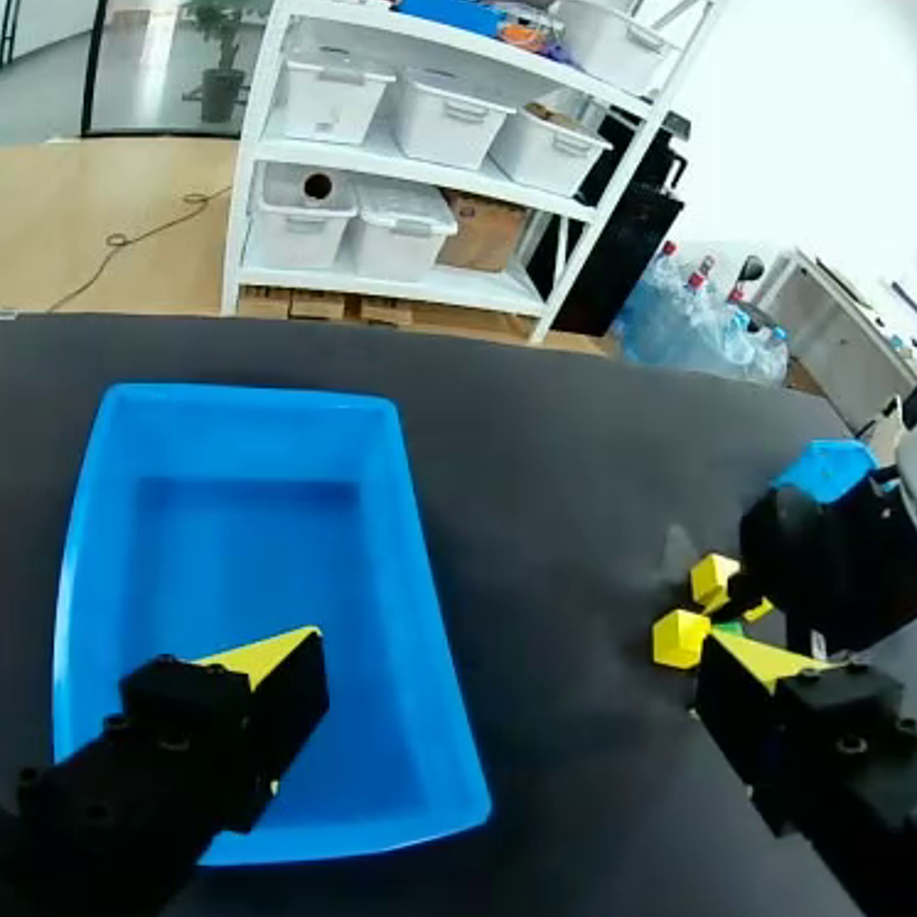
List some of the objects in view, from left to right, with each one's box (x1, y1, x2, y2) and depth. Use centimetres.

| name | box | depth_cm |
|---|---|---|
| blue plastic tray | [52, 384, 492, 865] | 26.5 |
| white storage shelf | [238, 238, 546, 317] | 176.3 |
| clear plastic bin | [248, 165, 356, 268] | 126.9 |
| white storage shelf | [256, 111, 595, 221] | 120.1 |
| clear plastic bin | [283, 47, 396, 145] | 104.6 |
| clear plastic bin | [352, 177, 457, 280] | 139.7 |
| clear plastic bin | [396, 69, 516, 170] | 118.1 |
| cardboard box | [438, 189, 526, 273] | 162.7 |
| clear plastic bin | [492, 108, 612, 197] | 134.6 |
| large plastic water bottle | [615, 241, 686, 347] | 189.5 |
| yellow block | [651, 610, 710, 669] | 31.8 |
| yellow block | [691, 553, 740, 615] | 36.7 |
| yellow block | [710, 629, 833, 691] | 9.0 |
| blue block | [772, 440, 875, 504] | 48.1 |

